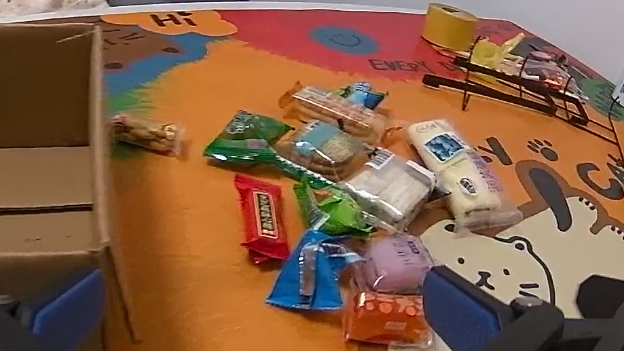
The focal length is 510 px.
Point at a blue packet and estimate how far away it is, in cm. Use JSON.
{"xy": [305, 284], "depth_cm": 27.4}
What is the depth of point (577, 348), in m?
0.080
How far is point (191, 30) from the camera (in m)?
0.590
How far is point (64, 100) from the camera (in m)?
0.334
